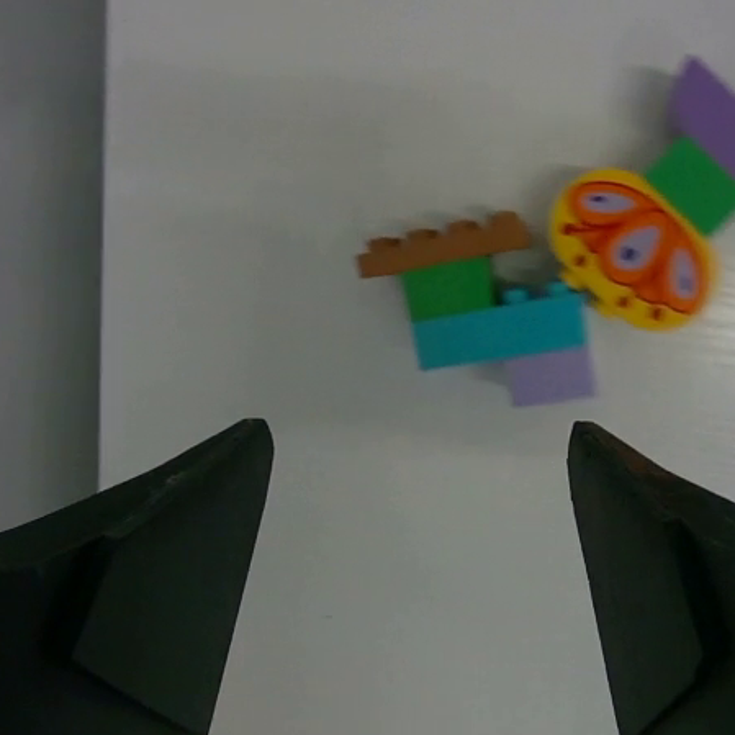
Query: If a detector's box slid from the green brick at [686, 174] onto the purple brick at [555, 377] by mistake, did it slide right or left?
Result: left
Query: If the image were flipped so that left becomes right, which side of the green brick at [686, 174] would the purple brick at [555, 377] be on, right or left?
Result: right
